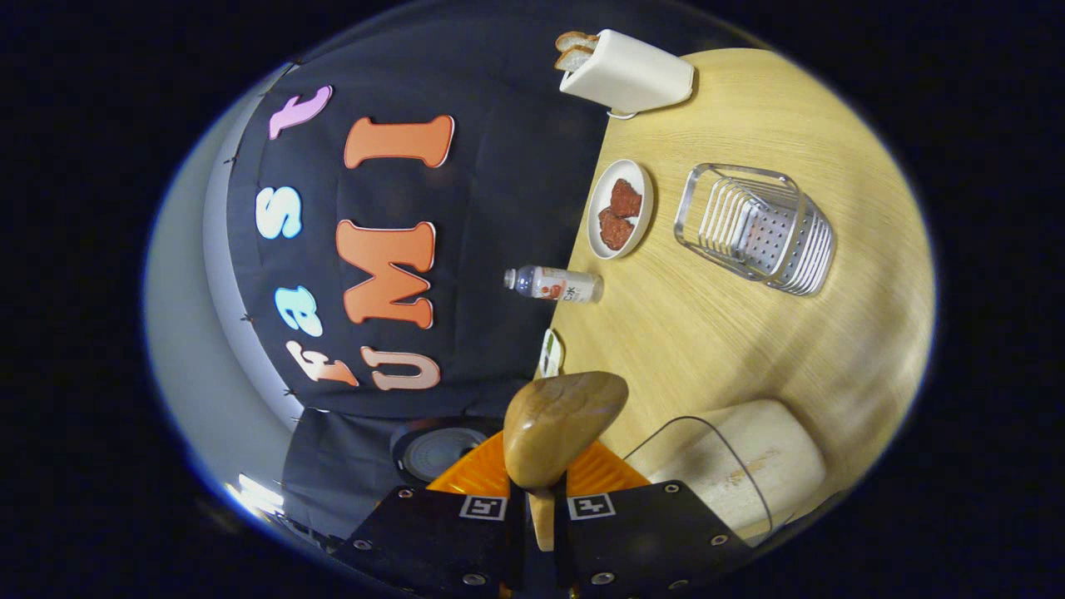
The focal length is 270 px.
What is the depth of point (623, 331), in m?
0.418
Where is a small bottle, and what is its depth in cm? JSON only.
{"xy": [545, 284], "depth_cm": 46.9}
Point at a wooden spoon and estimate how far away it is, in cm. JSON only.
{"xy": [560, 438], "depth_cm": 7.4}
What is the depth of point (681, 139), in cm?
26.6
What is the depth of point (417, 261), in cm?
66.6
